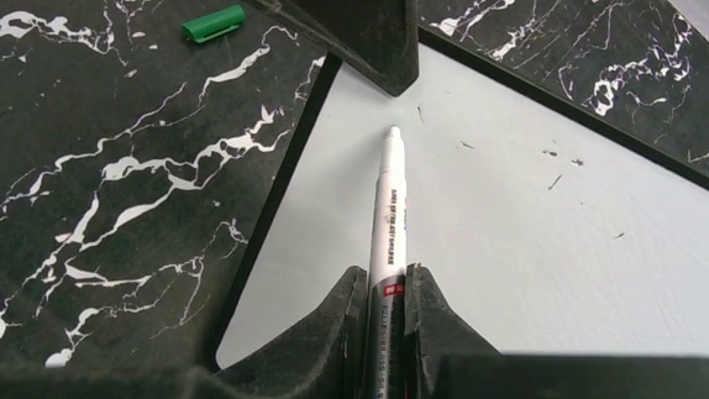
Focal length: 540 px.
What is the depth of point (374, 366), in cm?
11.7
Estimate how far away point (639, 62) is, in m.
0.52
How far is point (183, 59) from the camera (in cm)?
34.7
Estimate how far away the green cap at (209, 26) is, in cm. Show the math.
True size ≈ 4.1 cm
Endpoints: (186, 35), (243, 15)
Size in the image = sqrt((243 - 186)^2 + (35 - 15)^2) = 60 px
Depth = focal length * true size / size in the image = 540 * 4.1 / 60 = 36.9 cm
